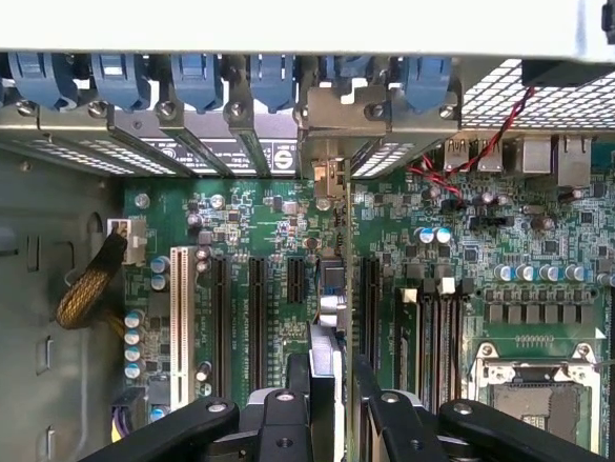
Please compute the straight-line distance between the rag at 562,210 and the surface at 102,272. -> No rag in this image.
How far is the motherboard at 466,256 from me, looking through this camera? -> 233 mm.
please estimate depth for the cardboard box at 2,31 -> Not in this picture.
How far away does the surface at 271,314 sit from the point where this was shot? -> 230 mm.
